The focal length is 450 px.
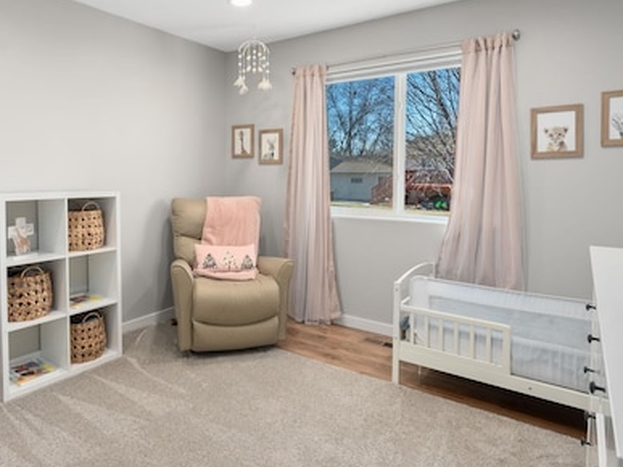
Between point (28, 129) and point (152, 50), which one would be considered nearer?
point (28, 129)

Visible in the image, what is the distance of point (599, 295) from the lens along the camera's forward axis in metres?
1.27

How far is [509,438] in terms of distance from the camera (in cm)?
238

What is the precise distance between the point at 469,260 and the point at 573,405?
109 cm

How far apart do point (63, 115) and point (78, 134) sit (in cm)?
17

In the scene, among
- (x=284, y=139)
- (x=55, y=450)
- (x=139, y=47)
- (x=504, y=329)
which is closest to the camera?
(x=55, y=450)

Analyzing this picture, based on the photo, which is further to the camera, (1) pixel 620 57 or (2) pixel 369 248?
(2) pixel 369 248

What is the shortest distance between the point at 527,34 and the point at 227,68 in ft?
8.29

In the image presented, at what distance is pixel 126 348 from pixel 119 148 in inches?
60.0

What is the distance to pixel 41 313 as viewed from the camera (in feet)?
8.37

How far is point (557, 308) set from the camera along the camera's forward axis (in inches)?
118

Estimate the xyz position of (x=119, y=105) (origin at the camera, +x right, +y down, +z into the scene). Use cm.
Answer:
(-150, -100, 325)

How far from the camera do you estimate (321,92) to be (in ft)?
12.3

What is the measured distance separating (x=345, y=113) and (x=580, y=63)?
5.48ft

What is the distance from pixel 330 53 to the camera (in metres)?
3.72

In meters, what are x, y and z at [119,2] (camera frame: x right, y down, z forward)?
(-1.35, -1.63, 2.89)

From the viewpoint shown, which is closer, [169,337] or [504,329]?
[504,329]

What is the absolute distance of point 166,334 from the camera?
351 cm

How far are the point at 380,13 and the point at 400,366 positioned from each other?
100 inches

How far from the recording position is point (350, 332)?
3.77 meters

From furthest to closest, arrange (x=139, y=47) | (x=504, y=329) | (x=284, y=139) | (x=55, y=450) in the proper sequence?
1. (x=284, y=139)
2. (x=139, y=47)
3. (x=504, y=329)
4. (x=55, y=450)

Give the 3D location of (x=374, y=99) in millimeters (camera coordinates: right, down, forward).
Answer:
(498, -1133, 3784)

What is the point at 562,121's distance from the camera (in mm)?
2974
